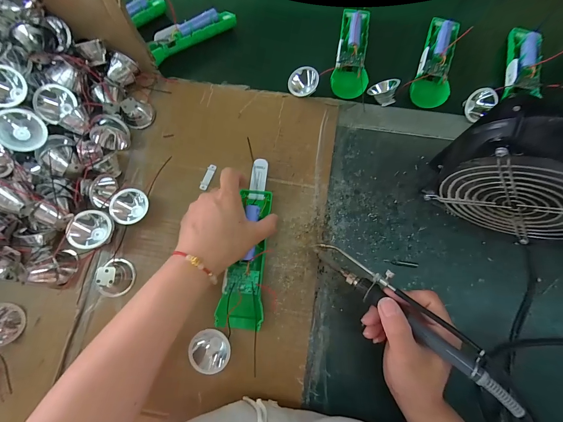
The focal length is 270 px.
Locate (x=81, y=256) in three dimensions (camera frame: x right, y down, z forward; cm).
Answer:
(-23.9, 5.5, 32.0)

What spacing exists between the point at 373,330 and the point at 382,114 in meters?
0.280

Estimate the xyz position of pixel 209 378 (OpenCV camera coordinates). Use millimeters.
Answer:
(-79, 183, 293)

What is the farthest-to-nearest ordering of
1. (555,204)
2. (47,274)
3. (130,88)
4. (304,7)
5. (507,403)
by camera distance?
(304,7) → (130,88) → (47,274) → (555,204) → (507,403)

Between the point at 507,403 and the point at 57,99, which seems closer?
the point at 507,403

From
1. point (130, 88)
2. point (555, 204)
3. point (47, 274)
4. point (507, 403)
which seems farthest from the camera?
point (130, 88)

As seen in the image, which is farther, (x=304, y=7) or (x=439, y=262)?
(x=304, y=7)

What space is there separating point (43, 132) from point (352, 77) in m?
0.385

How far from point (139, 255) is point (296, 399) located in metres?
0.245

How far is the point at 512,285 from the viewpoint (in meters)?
0.315

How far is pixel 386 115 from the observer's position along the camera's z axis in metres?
0.373

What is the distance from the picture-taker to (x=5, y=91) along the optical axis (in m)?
0.285

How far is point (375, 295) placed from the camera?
0.264 m

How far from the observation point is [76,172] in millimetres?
309

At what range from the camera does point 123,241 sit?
13.15 inches

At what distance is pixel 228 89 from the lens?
380mm

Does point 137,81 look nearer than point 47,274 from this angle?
No

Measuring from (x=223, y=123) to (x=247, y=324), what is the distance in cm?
26.2

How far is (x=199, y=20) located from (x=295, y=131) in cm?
21.3

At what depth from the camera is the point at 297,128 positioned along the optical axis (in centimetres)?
36.6

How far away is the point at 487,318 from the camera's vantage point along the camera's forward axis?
1.019ft

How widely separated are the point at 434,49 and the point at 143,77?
1.314ft

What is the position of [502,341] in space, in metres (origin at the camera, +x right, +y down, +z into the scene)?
(0.249, 0.147, 0.303)
